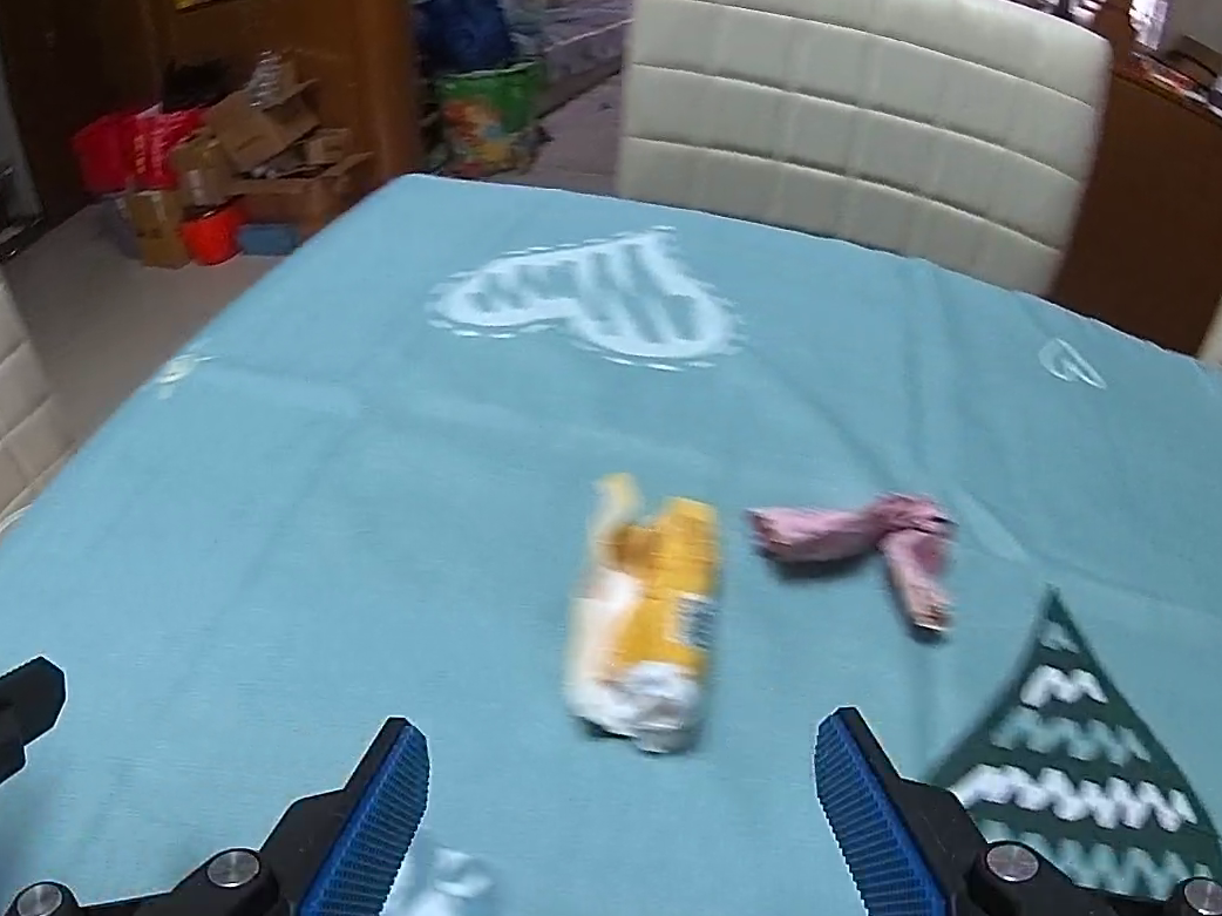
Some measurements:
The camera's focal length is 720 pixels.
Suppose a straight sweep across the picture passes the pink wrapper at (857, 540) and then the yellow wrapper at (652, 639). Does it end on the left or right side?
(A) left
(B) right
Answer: A
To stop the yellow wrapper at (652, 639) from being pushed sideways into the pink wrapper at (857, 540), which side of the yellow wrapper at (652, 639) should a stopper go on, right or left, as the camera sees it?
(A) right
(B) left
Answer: A
